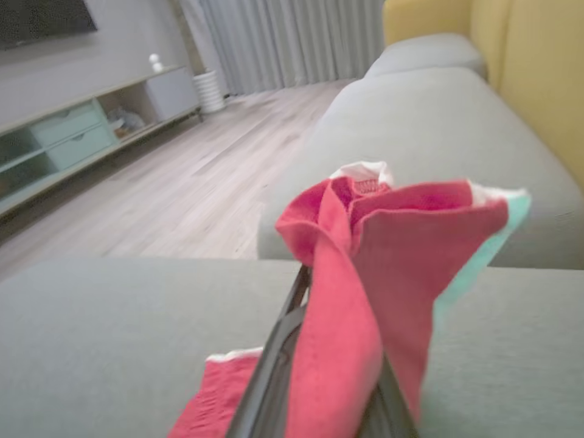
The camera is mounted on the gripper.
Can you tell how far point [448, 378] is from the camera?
0.20 metres

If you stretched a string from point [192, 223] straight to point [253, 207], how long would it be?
0.27 metres

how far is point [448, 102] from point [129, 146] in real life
2.79 metres

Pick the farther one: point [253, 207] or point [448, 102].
point [253, 207]

